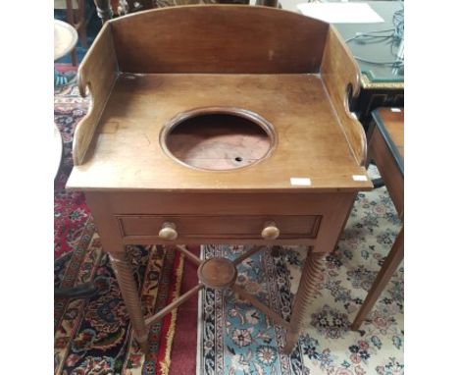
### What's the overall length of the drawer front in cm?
roughly 45 centimetres

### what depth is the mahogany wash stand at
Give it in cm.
roughly 137 centimetres

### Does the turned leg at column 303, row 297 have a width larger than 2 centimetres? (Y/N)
Y

